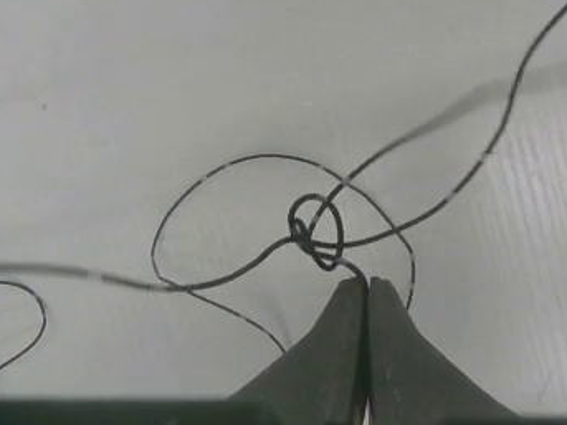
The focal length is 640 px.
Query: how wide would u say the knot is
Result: Around 3.5cm
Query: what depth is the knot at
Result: Around 32.3cm
